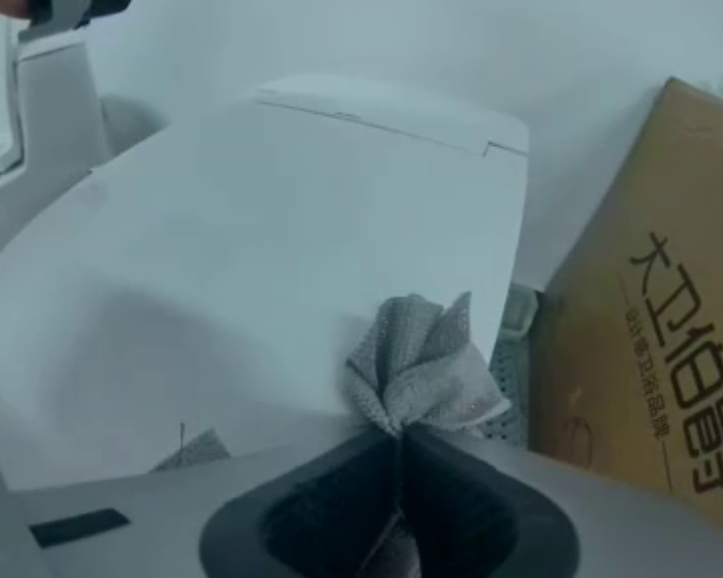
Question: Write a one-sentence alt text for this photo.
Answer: A gripper holds a bunched-up grey cloth in front of a white toilet lid, with a cardboard box standing on the right.

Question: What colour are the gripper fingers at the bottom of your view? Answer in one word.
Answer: Black

Question: Camera distance of the spot at <551, 45>, in cm? No need to be exact. Just the number.
Answer: 36

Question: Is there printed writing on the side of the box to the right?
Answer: Yes, the box has printed writing on its side.

Question: What distance is the spot located at <422, 360> from the camera at, in cm? No need to be exact. Just the number.
Answer: 12

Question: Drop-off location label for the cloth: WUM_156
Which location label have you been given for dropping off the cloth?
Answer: The drop-off location label for the cloth is WUM_156.

